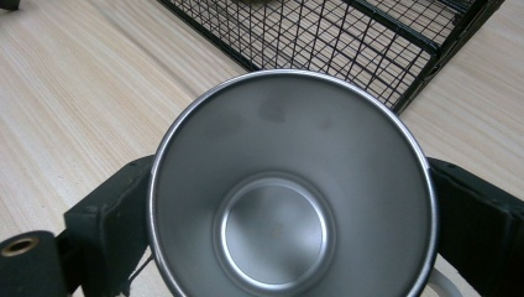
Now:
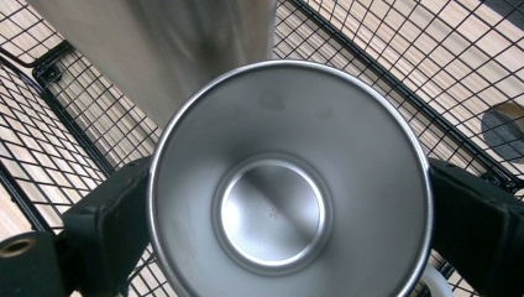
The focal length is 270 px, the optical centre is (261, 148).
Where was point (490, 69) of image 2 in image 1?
out of view
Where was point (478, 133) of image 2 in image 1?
out of view
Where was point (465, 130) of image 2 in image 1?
out of view
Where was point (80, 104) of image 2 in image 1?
out of view
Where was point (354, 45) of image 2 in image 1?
out of view
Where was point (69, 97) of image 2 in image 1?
out of view
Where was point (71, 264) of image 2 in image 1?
on the gripper
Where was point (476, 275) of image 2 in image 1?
on the gripper
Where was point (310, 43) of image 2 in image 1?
out of view
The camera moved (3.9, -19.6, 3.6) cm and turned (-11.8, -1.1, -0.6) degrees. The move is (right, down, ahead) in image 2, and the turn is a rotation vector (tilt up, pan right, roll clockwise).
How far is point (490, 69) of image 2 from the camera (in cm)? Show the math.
Match in image 1: out of view, so can't triangulate
Depth by eye ≈ 21.9 cm
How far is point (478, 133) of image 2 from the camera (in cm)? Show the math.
Match in image 1: out of view, so can't triangulate
Depth by eye ≈ 20.2 cm
